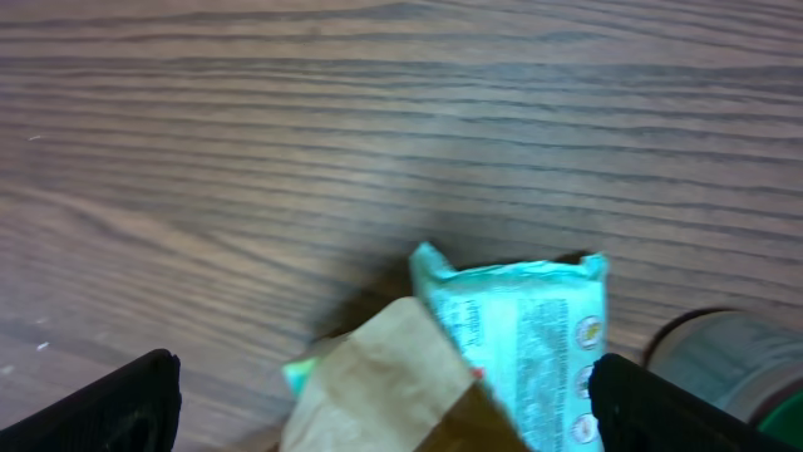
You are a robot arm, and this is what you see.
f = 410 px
Could you estimate how far the round can seen at x=727, y=358 is from the fingertips of the gripper in centimetres?
about 11.8 centimeters
How far is the green packet seen at x=517, y=329 laterally from where the fingertips are in centimetres?
4.4 centimeters right
From the fingertips, how would one move along the gripper's axes to arrive at the brown bag seen at x=375, y=389 in centimetres?
0.8 centimeters left, then 4.1 centimeters down, then 3.4 centimeters forward
